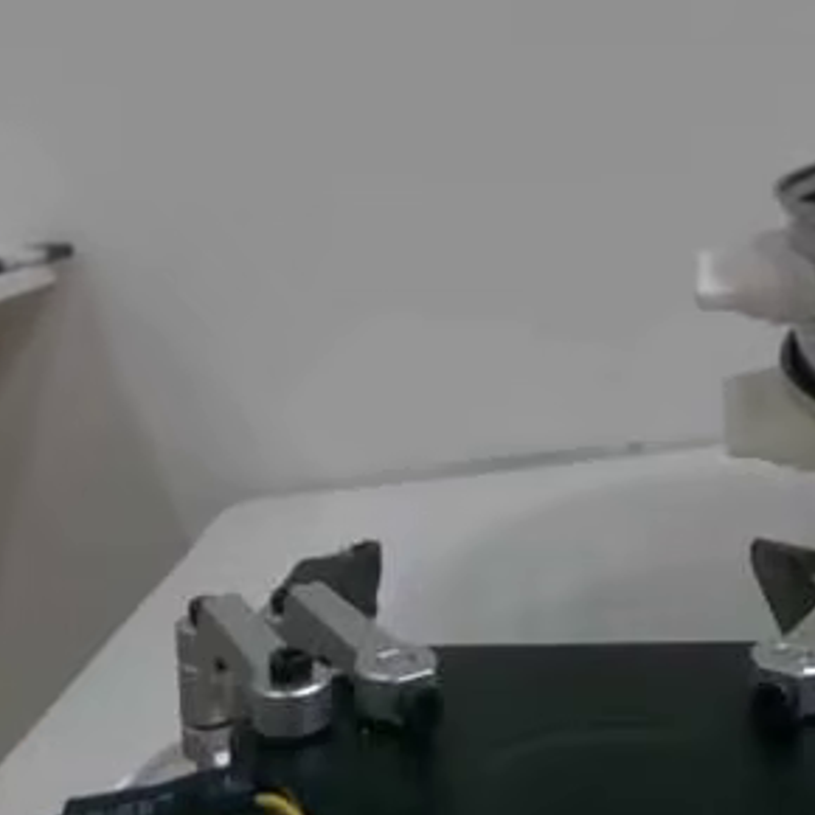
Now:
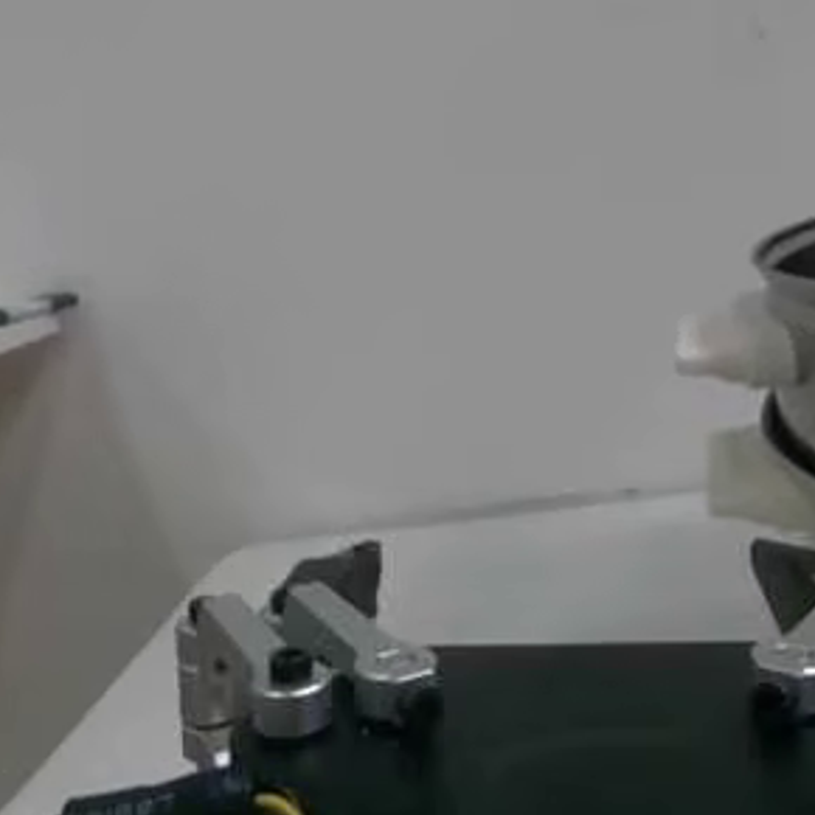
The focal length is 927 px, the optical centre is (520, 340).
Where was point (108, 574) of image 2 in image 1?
[107, 529]
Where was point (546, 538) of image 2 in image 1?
[551, 491]
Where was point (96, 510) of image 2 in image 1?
[95, 464]
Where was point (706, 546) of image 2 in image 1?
[723, 497]
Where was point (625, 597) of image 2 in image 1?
[631, 547]
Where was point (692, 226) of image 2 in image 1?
[701, 174]
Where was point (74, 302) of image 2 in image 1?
[70, 252]
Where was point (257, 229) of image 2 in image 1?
[256, 177]
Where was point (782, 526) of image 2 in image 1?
[802, 467]
